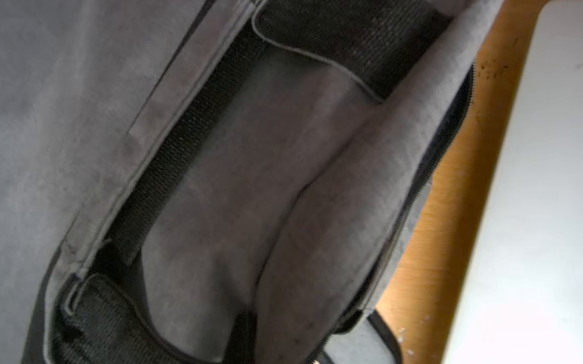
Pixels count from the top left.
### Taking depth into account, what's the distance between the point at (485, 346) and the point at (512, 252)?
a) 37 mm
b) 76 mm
b

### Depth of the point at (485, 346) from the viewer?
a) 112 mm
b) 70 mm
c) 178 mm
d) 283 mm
d

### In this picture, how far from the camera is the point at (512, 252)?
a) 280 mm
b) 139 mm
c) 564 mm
a

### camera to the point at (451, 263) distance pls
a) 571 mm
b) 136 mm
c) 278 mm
c

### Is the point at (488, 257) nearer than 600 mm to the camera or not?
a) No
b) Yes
b

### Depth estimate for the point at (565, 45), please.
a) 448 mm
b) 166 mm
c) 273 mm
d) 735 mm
c

